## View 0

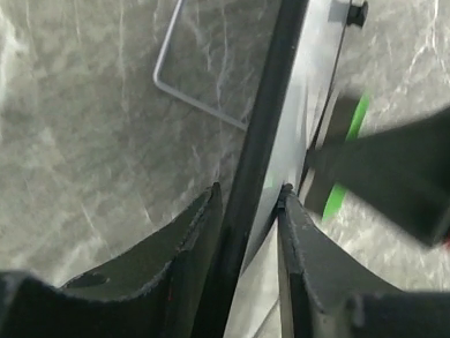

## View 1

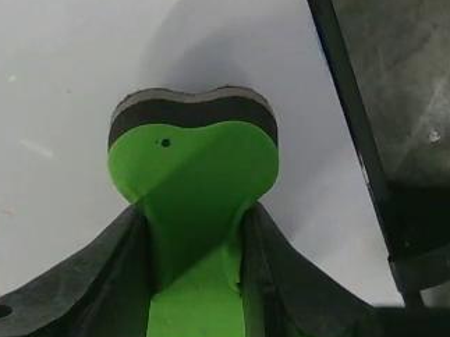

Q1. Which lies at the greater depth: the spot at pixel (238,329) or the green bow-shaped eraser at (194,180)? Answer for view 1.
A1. The spot at pixel (238,329) sits farther back.

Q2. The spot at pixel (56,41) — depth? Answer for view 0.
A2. 11 inches.

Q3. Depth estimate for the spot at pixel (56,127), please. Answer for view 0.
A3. 11 inches from the camera.

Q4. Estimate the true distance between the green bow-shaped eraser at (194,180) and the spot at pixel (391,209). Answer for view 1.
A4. ~3 inches

